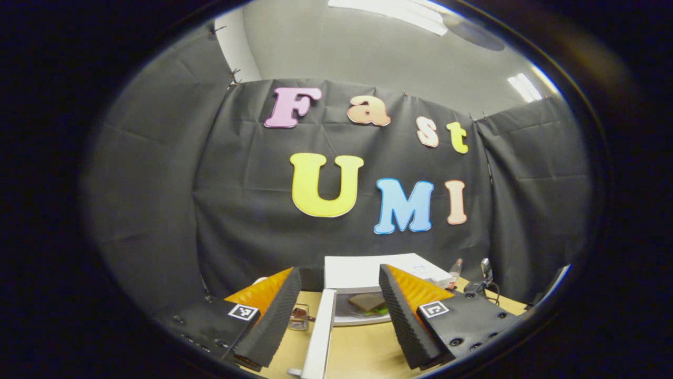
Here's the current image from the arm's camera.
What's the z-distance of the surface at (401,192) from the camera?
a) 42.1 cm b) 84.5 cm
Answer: b
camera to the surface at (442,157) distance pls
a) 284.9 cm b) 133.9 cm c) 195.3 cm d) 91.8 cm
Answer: d
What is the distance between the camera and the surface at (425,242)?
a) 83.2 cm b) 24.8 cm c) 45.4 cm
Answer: a
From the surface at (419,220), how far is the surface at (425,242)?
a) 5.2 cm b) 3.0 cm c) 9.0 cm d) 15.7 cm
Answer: d
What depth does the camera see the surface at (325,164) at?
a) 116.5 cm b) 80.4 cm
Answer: b
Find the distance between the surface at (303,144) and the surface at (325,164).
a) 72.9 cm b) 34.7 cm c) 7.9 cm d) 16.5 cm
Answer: d
